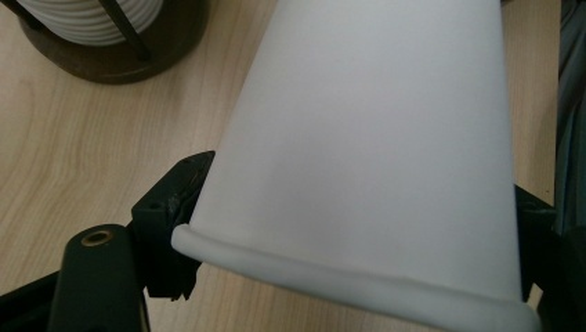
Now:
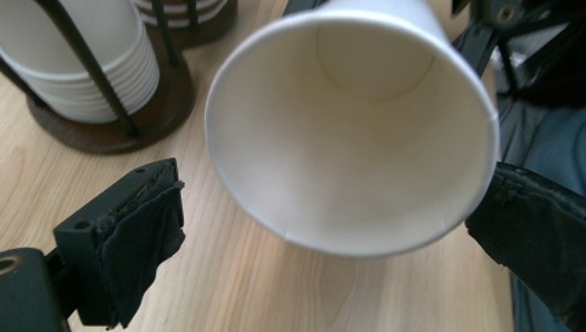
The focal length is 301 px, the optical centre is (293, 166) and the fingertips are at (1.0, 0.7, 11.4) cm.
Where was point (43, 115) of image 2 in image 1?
[42, 40]
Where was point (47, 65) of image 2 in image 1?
out of view
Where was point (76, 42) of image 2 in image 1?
out of view
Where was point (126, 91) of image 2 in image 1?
[130, 4]
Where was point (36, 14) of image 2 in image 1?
out of view
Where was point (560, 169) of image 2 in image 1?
out of view
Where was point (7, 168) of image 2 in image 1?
[17, 101]
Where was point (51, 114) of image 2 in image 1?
[50, 37]
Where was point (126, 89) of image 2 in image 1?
[130, 1]
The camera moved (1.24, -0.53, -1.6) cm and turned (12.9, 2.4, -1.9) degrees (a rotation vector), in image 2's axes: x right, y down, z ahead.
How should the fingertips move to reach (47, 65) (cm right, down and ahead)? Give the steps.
Match in image 1: out of view, so can't triangulate
Estimated depth ≈ 15.3 cm
Right of the camera = (x − centre x) × depth ÷ focal length = (47 − 293) × 15.3 ÷ 301 = -12.5 cm
Down from the camera = (y − centre y) × depth ÷ focal length = (65 − 166) × 15.3 ÷ 301 = -5.1 cm
From the fingertips = (right, down, depth) − fingertips = (-12.5, -5.1, 15.3) − (1.0, 0.7, 11.4) = (-13.5, -5.8, 3.9) cm
Between the fingers? no
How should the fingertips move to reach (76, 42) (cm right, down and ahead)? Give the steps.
Match in image 1: out of view, so can't triangulate
Estimated depth ≈ 12.4 cm
Right of the camera = (x − centre x) × depth ÷ focal length = (76 − 293) × 12.4 ÷ 301 = -8.9 cm
Down from the camera = (y − centre y) × depth ÷ focal length = (42 − 166) × 12.4 ÷ 301 = -5.1 cm
From the fingertips = (right, down, depth) − fingertips = (-8.9, -5.1, 12.4) − (1.0, 0.7, 11.4) = (-9.9, -5.8, 1.0) cm
Between the fingers? no
